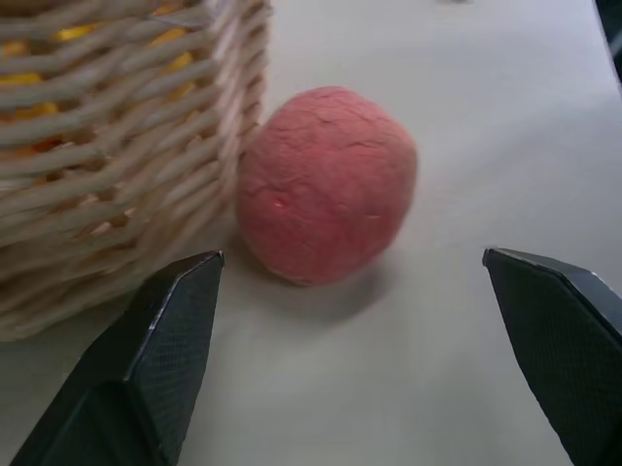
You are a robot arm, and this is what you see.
1. Compare the depth of the woven basket wall located at (x=118, y=147) and the point at (x=57, y=18). Which is farther?
the woven basket wall located at (x=118, y=147)
2. Compare the depth of the point at (x=589, y=309) and the point at (x=378, y=303). Which is farther?
the point at (x=378, y=303)
3. Compare the depth of the point at (x=72, y=254) and the point at (x=394, y=291). Which is farther?
the point at (x=394, y=291)
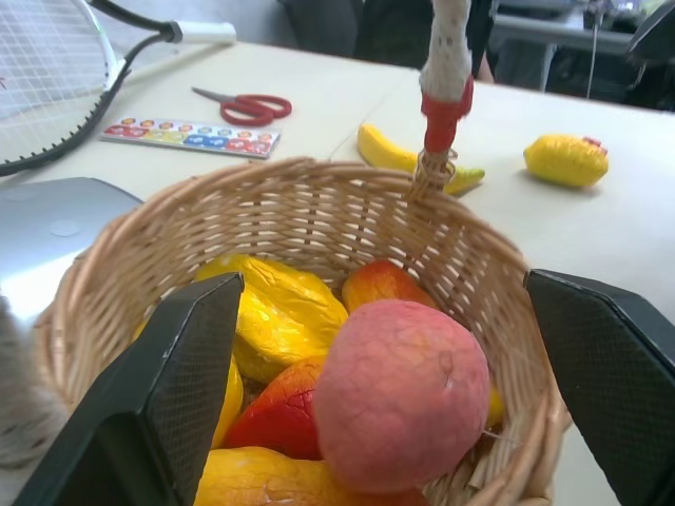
4. Compare the depth of the peach located at (x=402, y=406) and the yellow lemon located at (x=567, y=160). Which is farther?
the yellow lemon
5. Compare the depth of the point at (x=274, y=215) and the point at (x=135, y=258). Which is farther?
the point at (x=274, y=215)
6. Compare the depth of the point at (x=139, y=41) and the point at (x=188, y=432). Which is farther?
the point at (x=139, y=41)
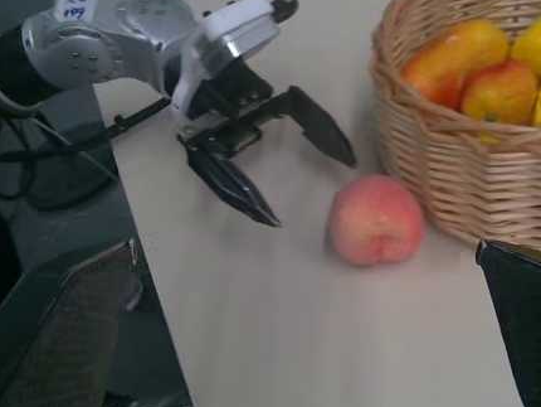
7. Compare the depth of the point at (x=305, y=203) and the point at (x=483, y=180). Which is farther?
the point at (x=305, y=203)
8. Compare the depth of the point at (x=244, y=260) and the peach located at (x=378, y=219). Which is farther?
the point at (x=244, y=260)
9. Compare the depth of the basket located at (x=531, y=187) and the point at (x=364, y=282). Which is farther?
the point at (x=364, y=282)
